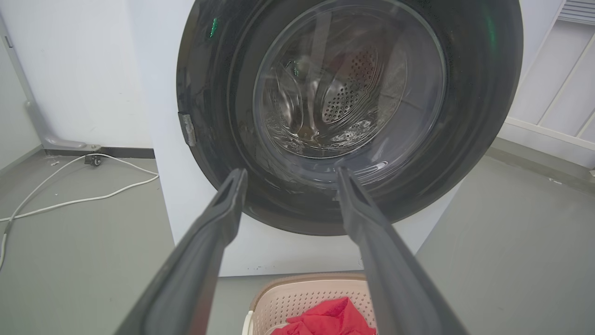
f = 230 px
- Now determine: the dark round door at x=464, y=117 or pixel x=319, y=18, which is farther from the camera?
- The more distant is the dark round door at x=464, y=117.
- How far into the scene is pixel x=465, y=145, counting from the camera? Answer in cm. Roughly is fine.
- Its depth is about 39 cm.
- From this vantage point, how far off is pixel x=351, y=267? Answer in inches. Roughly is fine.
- 25 in from the camera.
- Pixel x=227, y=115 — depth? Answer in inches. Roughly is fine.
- The camera is 13 in from pixel x=227, y=115.
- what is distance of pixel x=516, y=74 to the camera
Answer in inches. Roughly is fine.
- 12 in.
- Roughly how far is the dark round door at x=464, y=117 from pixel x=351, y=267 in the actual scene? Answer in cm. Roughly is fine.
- About 47 cm, straight-line.
